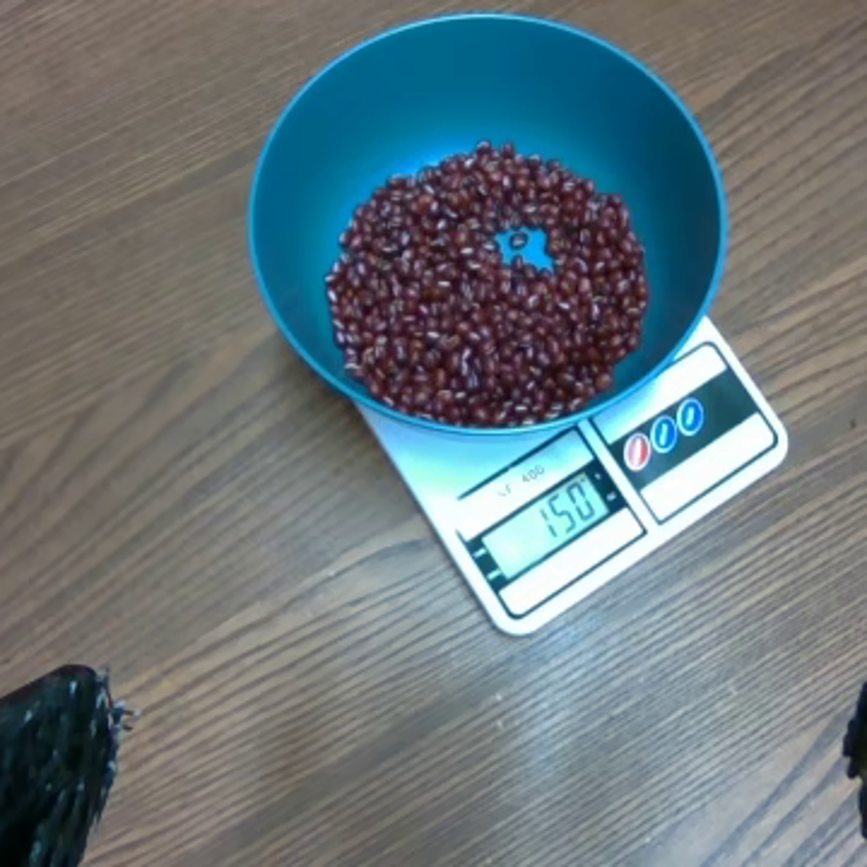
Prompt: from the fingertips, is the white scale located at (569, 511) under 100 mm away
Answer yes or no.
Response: No

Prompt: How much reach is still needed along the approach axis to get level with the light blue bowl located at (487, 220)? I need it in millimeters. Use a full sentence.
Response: The forward distance from the fingertips along the gripper's axis to the light blue bowl is 273 mm.

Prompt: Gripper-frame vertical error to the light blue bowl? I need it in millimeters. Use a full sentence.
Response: The up/down move of the end effector in its own frame that lines it up with the light blue bowl is 7 mm up.

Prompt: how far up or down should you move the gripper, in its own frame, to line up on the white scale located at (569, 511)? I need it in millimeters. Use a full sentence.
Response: For the arm to point straight at the white scale located at (569, 511), its up/down shift in the gripper's own frame is 102 mm down.

